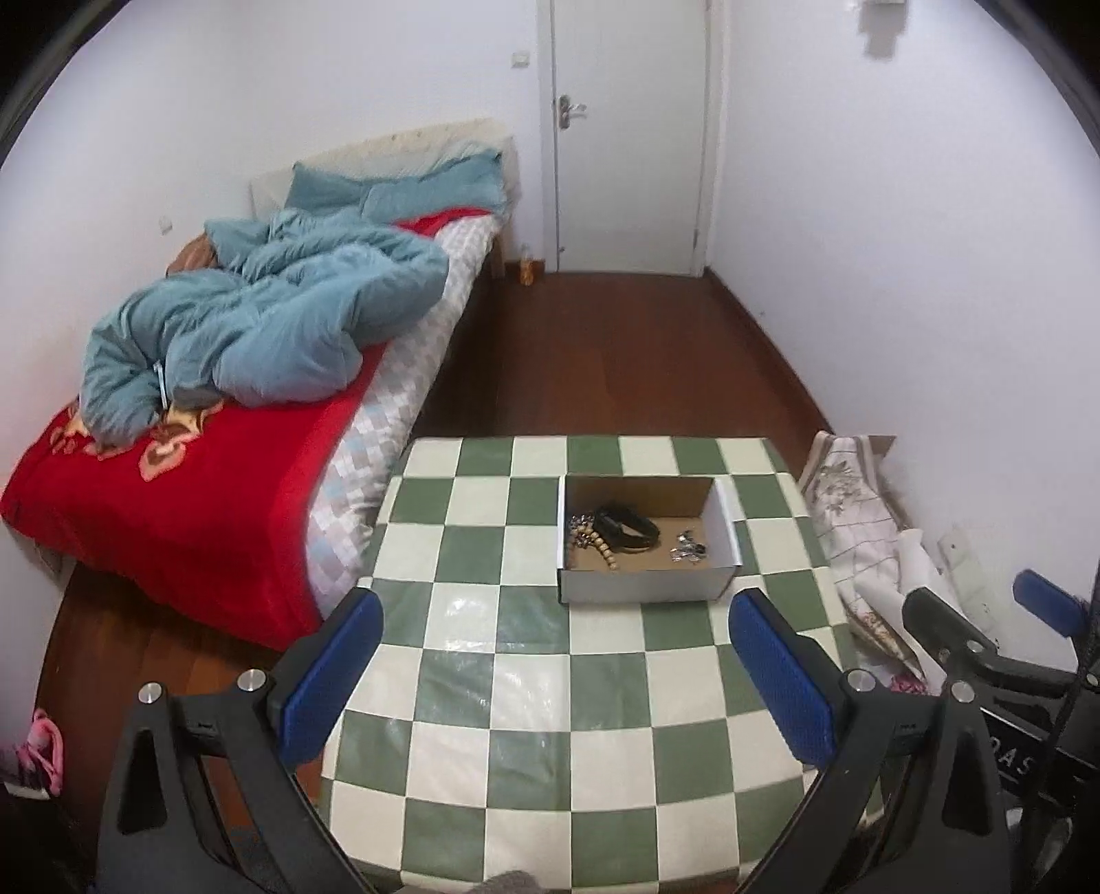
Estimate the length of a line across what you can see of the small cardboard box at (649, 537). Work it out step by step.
True size ≈ 14.0 cm
Edges: (649, 476), (649, 602)
Apparent size = 602 - 476 = 126 px
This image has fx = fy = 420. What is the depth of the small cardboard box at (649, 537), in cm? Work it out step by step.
Depth = focal length · true size / apparent size = 420 · 14.0 / 126 = 46.7 cm
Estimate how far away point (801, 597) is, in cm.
42.0
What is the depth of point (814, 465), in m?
0.83
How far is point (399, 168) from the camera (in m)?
1.70
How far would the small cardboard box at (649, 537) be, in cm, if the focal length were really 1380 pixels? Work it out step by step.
Depth = focal length · true size / apparent size = 1380 · 14.0 / 126 = 153.3 cm
